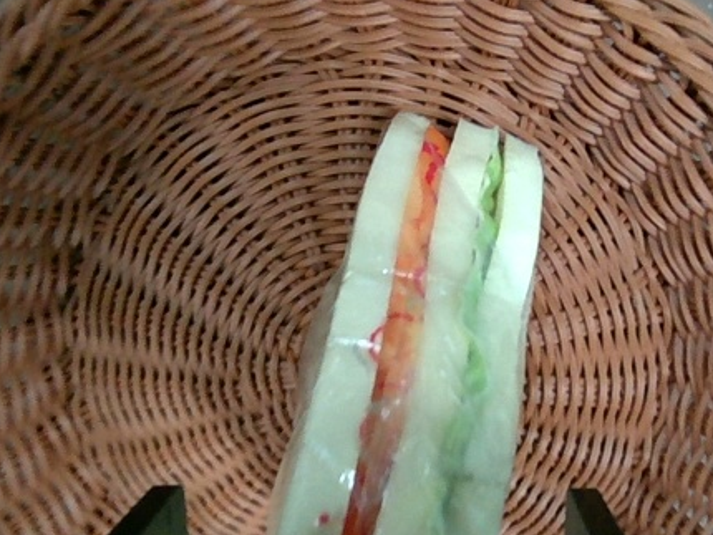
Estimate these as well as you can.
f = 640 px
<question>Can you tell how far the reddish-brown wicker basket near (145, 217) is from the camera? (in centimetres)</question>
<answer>23.2 cm.</answer>
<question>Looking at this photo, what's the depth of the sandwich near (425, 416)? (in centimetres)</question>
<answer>About 13.8 cm from the camera.</answer>
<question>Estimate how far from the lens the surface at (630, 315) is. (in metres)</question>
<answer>Somewhere near 0.211 m.</answer>
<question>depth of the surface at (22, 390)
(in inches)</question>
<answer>9.2 in, roughly.</answer>
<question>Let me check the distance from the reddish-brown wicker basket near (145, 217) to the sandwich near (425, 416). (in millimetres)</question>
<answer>My estimate is 137 mm.</answer>
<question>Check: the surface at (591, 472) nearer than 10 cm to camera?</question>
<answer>no</answer>
